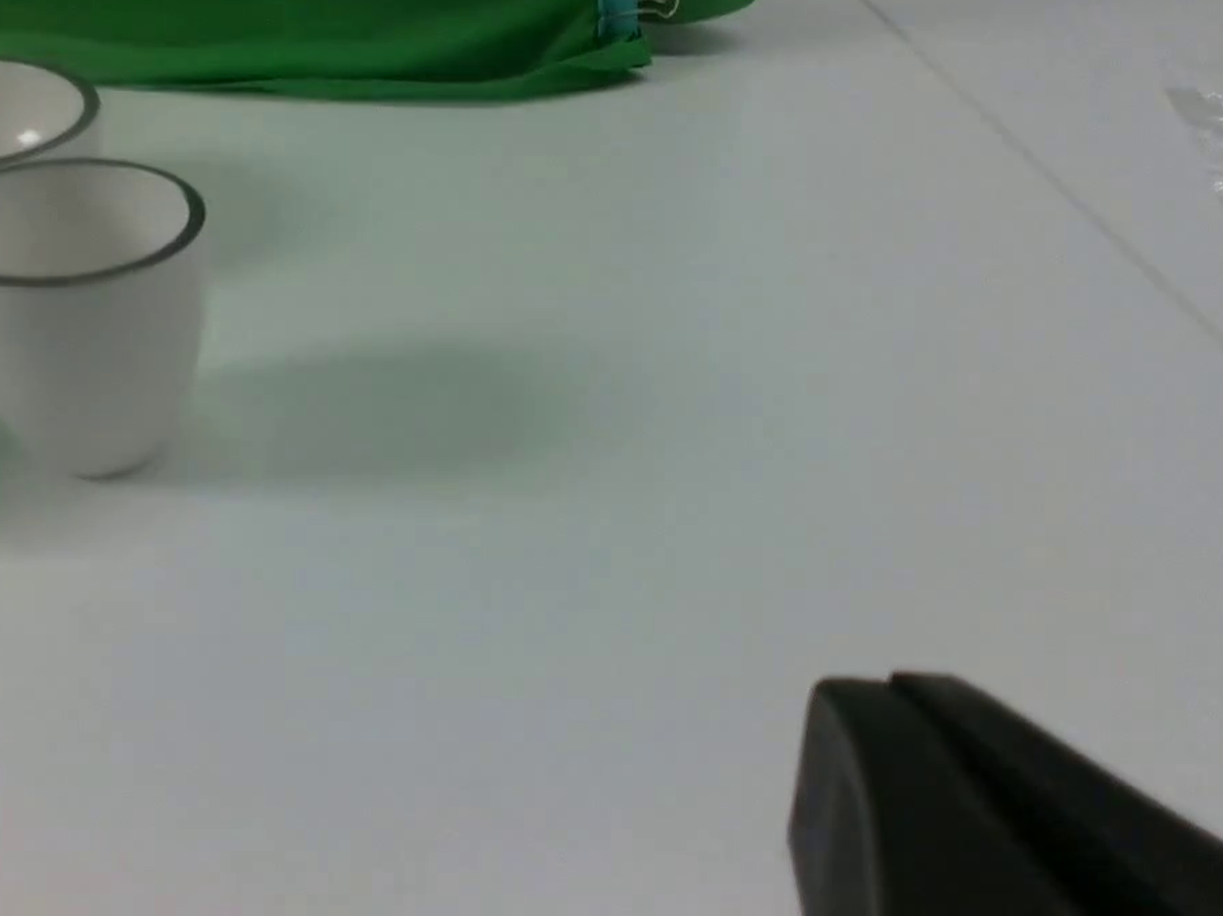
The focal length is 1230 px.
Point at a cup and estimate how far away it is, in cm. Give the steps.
Location: (56, 242)
Opposite edges: (59, 159), (59, 468)
Size in pixels = 468 − 159 = 309 px
Real size ≈ 9.3 cm
Depth = focal length × real size / size in pixels = 1230 × 9.3 / 309 = 37.0 cm
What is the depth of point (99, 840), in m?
0.273
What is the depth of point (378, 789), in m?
0.285
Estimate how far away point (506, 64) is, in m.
0.638
